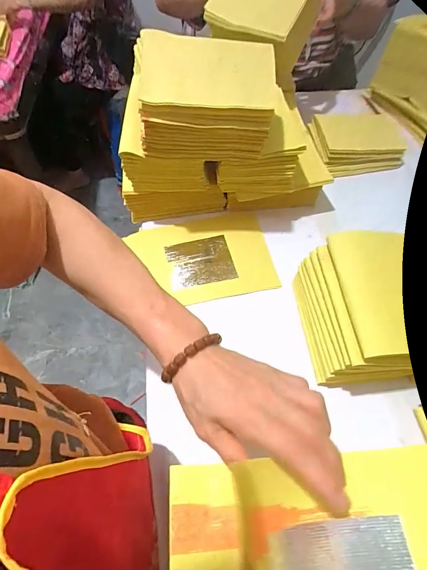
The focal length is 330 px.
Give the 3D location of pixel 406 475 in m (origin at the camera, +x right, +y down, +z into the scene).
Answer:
(0.737, 0.727, 1.267)

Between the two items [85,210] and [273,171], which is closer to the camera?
[85,210]

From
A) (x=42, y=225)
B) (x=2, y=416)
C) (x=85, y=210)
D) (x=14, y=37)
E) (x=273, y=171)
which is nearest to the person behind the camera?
(x=2, y=416)

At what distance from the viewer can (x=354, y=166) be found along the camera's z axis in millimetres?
660

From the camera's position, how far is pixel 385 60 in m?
0.75

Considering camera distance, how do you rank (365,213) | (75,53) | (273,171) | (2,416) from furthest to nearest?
(75,53) → (365,213) → (273,171) → (2,416)

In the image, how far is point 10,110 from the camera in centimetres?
103.0

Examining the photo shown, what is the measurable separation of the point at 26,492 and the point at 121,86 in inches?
65.52

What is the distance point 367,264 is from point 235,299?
0.19 metres

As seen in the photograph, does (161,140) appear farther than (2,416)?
Yes

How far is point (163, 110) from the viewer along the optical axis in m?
0.39

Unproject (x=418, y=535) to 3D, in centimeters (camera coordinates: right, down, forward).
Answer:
(71.7, 87.2, 115.7)

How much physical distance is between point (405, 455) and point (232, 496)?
54.21 inches

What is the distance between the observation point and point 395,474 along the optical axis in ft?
4.23

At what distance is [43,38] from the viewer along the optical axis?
126.1 cm

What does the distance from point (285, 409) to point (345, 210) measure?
564mm

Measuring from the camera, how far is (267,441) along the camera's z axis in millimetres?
210

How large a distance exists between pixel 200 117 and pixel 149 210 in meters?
0.21

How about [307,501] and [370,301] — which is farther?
[370,301]

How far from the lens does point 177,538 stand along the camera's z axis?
0.731 feet

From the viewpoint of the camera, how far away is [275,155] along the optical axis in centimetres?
47.9

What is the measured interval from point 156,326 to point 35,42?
1.56m

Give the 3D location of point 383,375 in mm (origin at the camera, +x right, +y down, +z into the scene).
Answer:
(213, 113, 415)
